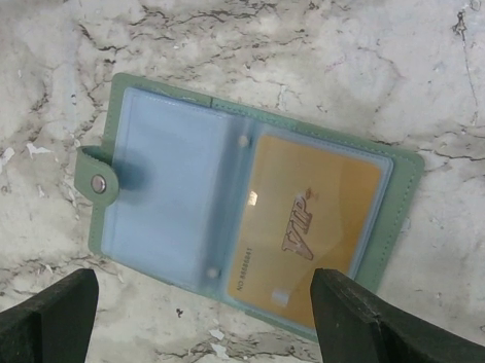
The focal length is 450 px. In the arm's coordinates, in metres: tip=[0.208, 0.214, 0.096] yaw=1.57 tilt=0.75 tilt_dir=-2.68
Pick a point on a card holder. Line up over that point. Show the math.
Card holder: at (245, 198)
Going straight down, the gripper lands at: (269, 229)
Gap right in the image ≈ -0.012 m
Gap up in the image ≈ 0.014 m
Image right, in the arm's axes = (cos(yaw), sin(yaw)) = (cos(1.57), sin(1.57)) = (0.001, 1.000)
Image up, in the arm's axes = (-sin(yaw), cos(yaw)) = (-1.000, 0.001)
Move = gap right × image right + gap up × image up = -0.012 × (0.001, 1.000) + 0.014 × (-1.000, 0.001) = (-0.014, -0.012) m
Target = tip + move = (0.208, 0.214) + (-0.014, -0.012) = (0.194, 0.202) m
Length of the move = √((-0.014)² + (-0.012)²) = 0.018 m
Lined up before moving (within 0.02 m)? 0.018 < 0.02, so yes
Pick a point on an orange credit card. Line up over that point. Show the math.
Orange credit card: at (311, 193)
Going straight down, the gripper lands at: (269, 229)
Gap right in the image ≈ 0.020 m
Gap up in the image ≈ 0.019 m
Image right, in the arm's axes = (cos(yaw), sin(yaw)) = (cos(1.57), sin(1.57)) = (0.001, 1.000)
Image up, in the arm's axes = (-sin(yaw), cos(yaw)) = (-1.000, 0.001)
Move = gap right × image right + gap up × image up = 0.020 × (0.001, 1.000) + 0.019 × (-1.000, 0.001) = (-0.019, 0.020) m
Target = tip + move = (0.208, 0.214) + (-0.019, 0.020) = (0.189, 0.234) m
Length of the move = √((-0.019)² + 0.020²) = 0.028 m
Lined up before moving (within 0.02 m)? 0.028 ≥ 0.02, so no
